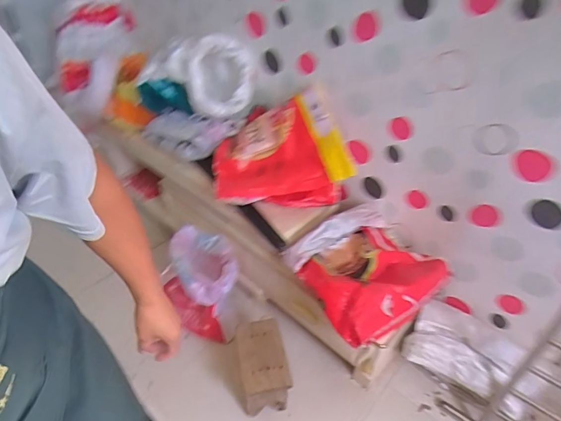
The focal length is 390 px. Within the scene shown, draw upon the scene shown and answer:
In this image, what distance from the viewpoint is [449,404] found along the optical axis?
1.294 metres

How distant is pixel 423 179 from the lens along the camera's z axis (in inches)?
51.17

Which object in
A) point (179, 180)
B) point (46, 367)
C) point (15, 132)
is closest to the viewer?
point (15, 132)

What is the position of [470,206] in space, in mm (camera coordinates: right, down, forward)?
(604, -12, 1227)

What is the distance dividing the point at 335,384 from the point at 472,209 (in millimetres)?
746

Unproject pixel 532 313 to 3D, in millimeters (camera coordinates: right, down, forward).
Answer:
(804, 328, 1229)

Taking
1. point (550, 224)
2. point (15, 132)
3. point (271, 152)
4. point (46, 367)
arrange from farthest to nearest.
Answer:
point (271, 152), point (550, 224), point (46, 367), point (15, 132)

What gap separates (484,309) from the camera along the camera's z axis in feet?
4.428

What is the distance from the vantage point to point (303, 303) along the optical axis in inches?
54.14

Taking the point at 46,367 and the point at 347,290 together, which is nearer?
the point at 46,367

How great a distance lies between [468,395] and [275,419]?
2.134ft

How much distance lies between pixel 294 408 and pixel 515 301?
0.807 m

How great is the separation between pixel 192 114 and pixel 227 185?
0.427 meters

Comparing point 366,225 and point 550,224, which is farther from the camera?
point 366,225

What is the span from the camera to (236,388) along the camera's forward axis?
4.248 feet

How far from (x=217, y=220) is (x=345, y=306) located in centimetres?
63.3

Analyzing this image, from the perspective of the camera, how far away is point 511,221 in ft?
3.807

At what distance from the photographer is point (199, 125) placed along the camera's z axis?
1.550 metres

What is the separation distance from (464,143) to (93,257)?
1.409 metres

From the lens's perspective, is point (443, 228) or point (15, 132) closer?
point (15, 132)

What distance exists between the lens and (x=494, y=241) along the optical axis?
1.228m

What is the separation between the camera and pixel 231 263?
4.726 ft

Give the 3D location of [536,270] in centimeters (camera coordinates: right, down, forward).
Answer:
(77.7, 18.1, 117.2)
